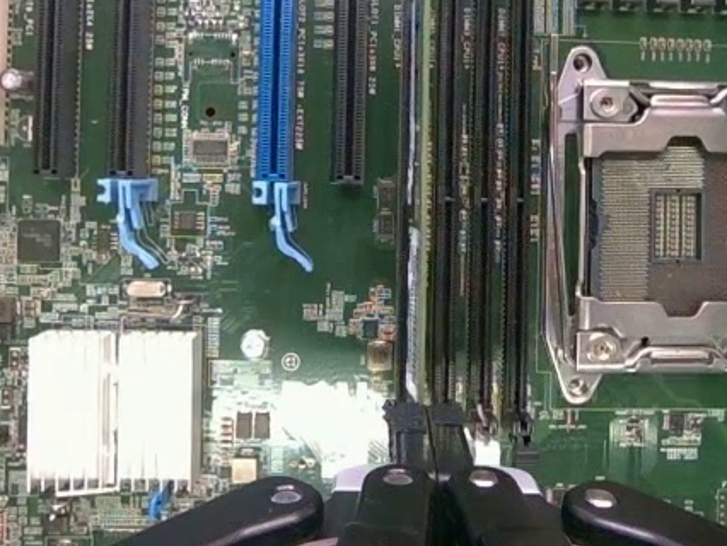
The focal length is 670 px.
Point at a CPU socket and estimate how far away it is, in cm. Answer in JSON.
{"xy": [680, 256], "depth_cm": 19.5}
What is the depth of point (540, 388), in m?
0.195
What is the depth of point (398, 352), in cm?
19.3
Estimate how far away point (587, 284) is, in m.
0.194
